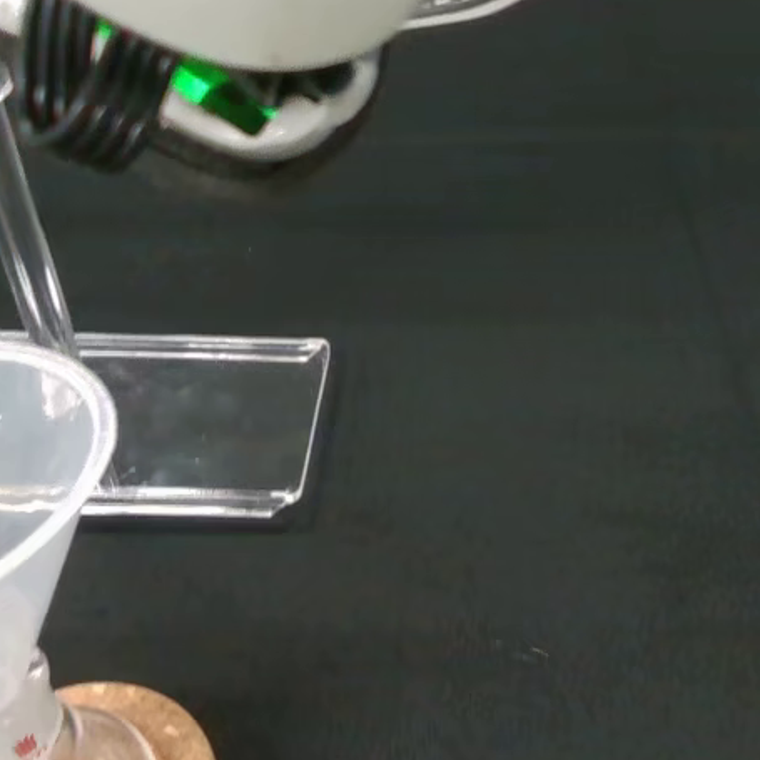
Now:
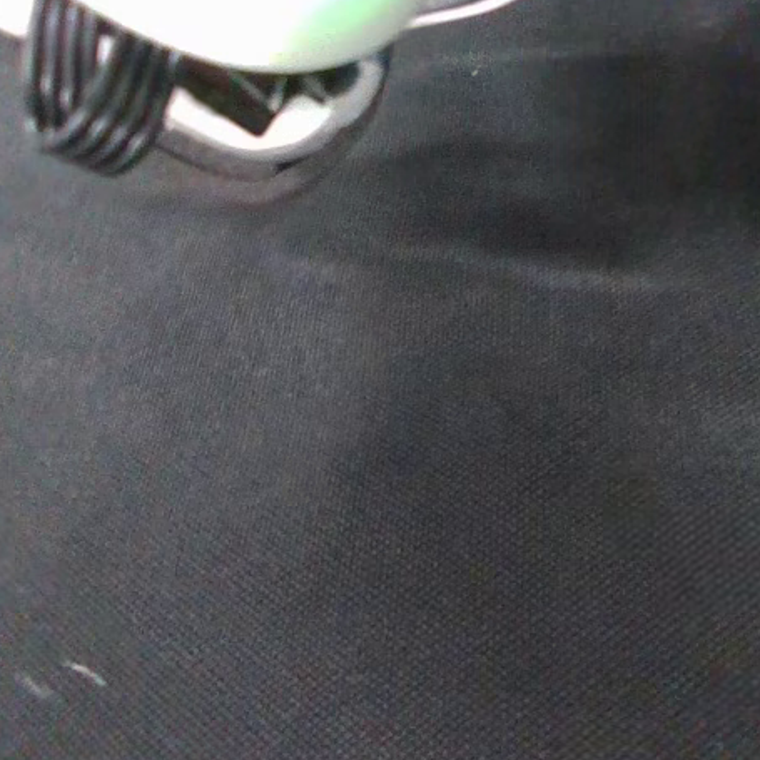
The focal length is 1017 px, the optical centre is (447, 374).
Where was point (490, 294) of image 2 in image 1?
[656, 524]
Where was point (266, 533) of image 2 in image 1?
[592, 601]
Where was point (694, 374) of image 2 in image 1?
[736, 560]
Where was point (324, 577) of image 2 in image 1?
[619, 616]
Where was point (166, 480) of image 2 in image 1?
[545, 580]
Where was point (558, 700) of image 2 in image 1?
[710, 655]
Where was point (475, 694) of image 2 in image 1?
[682, 653]
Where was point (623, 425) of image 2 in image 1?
[715, 574]
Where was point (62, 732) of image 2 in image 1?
[537, 661]
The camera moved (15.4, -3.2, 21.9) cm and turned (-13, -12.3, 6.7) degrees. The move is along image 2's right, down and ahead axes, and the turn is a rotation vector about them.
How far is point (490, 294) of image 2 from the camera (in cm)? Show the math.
Match in image 1: (656, 524)
Lens distortion: small
Corrected for the turn = (656, 524) rotated by (13, 12.3, -6.7) degrees = (900, 253)
Disparity in x = 900 - 490 = 410 px
Pixels from centre = 900 - 447 = 453 px
Depth = (focal length * move right - pixels from centre * move ahead) / disparity = (1017 * 15.4 - 453 * 21.9) / 410 = (15661.8 - 9920.7) / 410 = 5741.1 / 410 = 14.0 cm
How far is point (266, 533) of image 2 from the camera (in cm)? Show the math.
Match in image 1: (592, 601)
Lens distortion: small
Corrected for the turn = (592, 601) rotated by (13, 12.3, -6.7) degrees = (833, 340)
Disparity in x = 833 - 266 = 567 px
Pixels from centre = 833 - 447 = 386 px
Depth = (focal length * move right - pixels from centre * move ahead) / disparity = (1017 * 15.4 - 386 * 21.9) / 567 = (15661.8 - 8453.4) / 567 = 7208.4 / 567 = 12.7 cm
